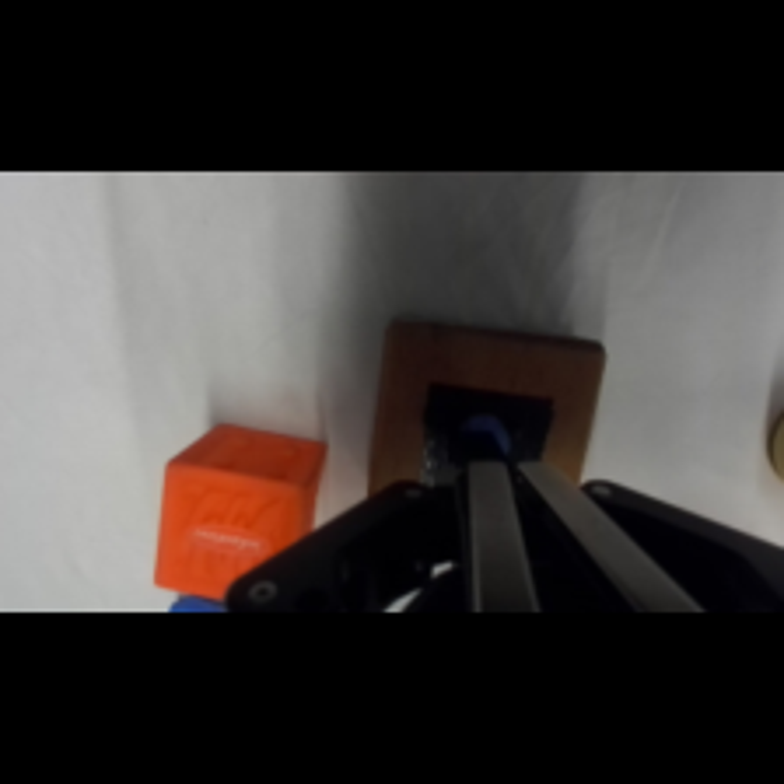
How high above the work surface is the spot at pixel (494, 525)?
0.123 metres
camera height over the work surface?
0.207 metres
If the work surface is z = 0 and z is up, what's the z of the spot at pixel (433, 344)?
0.037 metres
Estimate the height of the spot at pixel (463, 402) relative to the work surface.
0.037 metres
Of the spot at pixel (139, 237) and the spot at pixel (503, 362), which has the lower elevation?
the spot at pixel (139, 237)
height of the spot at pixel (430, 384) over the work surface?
0.037 metres
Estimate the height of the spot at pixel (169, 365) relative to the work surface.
0.000 metres
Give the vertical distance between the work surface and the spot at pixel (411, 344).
0.037 metres
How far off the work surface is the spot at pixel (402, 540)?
0.110 metres
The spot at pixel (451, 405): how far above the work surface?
0.037 metres
